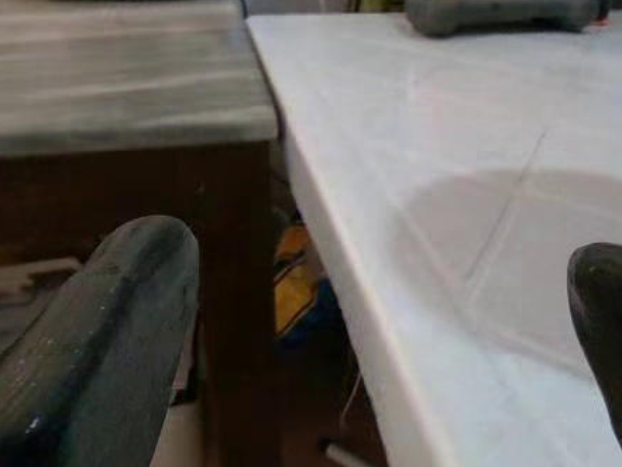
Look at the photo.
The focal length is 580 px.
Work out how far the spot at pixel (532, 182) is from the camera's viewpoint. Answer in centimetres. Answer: 29.0 centimetres
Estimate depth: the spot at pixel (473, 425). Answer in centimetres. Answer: 16.5 centimetres
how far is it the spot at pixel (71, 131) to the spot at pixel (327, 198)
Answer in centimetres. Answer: 17.4 centimetres
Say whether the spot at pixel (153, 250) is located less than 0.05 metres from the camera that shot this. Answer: nope
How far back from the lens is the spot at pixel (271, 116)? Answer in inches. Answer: 14.6 inches
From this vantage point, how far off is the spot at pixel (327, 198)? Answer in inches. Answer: 11.1 inches
